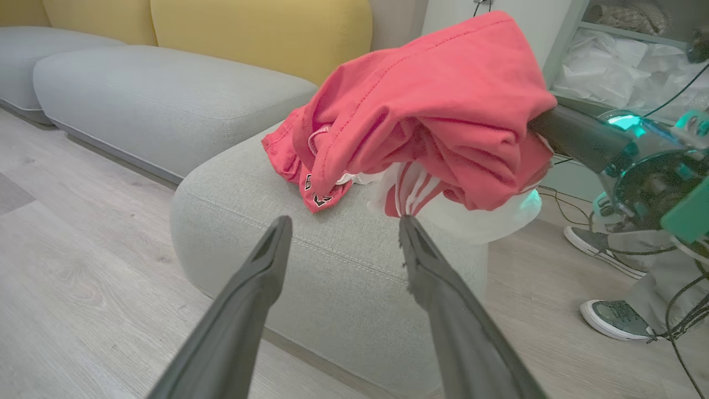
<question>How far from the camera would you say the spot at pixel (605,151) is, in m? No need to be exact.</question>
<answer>0.15 m</answer>
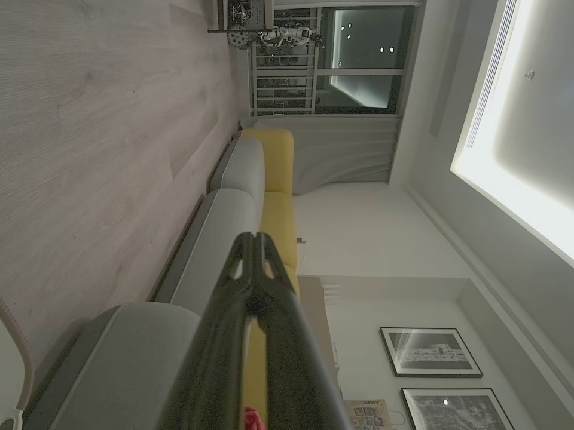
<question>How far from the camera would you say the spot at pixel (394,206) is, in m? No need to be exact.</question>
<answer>3.90 m</answer>
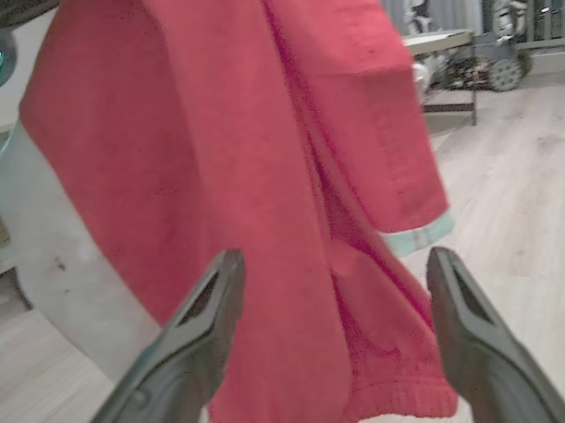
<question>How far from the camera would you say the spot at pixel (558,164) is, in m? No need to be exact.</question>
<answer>1.58 m</answer>
